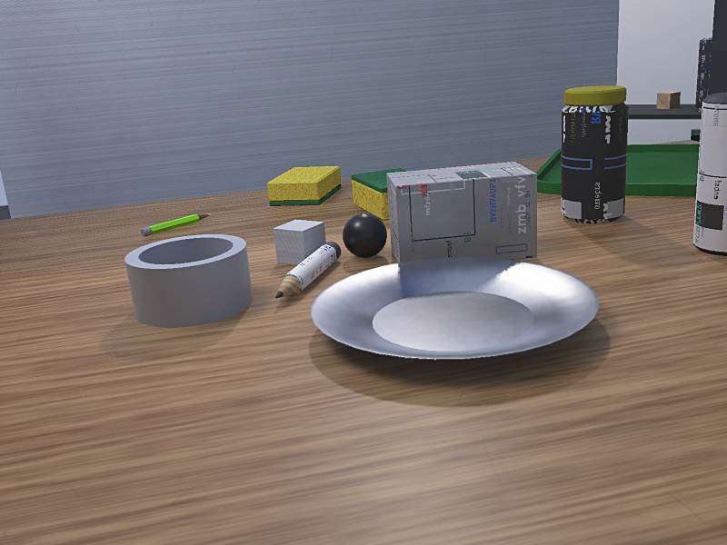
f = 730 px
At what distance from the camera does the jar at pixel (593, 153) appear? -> 0.735 m
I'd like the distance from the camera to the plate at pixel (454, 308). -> 0.552 m
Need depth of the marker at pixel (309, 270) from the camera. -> 0.632 m
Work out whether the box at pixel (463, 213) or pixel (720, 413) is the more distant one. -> the box at pixel (463, 213)
